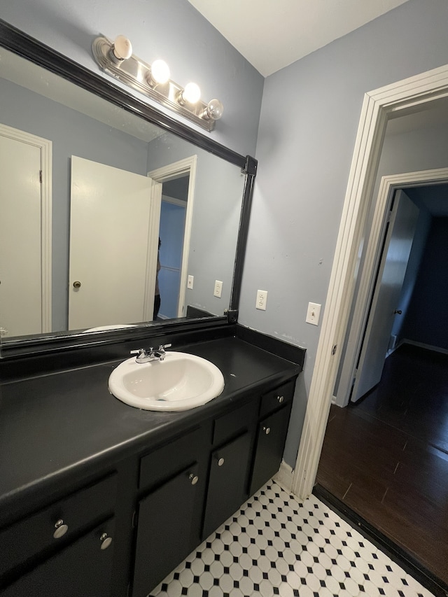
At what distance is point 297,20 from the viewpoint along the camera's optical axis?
1.13m

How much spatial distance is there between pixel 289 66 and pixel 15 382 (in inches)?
79.0

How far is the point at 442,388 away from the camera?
3025 millimetres

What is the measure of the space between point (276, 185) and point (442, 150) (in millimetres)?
1436

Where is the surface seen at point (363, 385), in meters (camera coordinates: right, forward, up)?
(1.42, 2.50, -0.88)

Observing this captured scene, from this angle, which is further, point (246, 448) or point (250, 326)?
point (250, 326)

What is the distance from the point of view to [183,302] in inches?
59.9

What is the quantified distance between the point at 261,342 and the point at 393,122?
194 cm

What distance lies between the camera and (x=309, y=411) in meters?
1.38

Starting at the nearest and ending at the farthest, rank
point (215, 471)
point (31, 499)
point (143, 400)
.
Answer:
point (31, 499)
point (143, 400)
point (215, 471)

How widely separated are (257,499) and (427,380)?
10.0 feet

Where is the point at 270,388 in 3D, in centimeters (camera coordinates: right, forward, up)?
(23, 120, -44)

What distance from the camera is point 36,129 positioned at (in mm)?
883

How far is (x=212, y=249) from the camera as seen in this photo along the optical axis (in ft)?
5.21

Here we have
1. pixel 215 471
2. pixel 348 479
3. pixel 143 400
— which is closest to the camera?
pixel 143 400

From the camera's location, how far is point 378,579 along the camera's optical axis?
1105 millimetres

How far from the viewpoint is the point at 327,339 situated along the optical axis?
1.28 m

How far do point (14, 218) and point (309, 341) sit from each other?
1.41m

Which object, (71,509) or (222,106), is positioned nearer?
(71,509)

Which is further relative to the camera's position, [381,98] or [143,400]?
[381,98]

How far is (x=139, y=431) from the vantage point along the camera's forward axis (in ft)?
2.39

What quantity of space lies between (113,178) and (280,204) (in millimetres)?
893

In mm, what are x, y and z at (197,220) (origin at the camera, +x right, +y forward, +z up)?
(-163, 1488, 469)
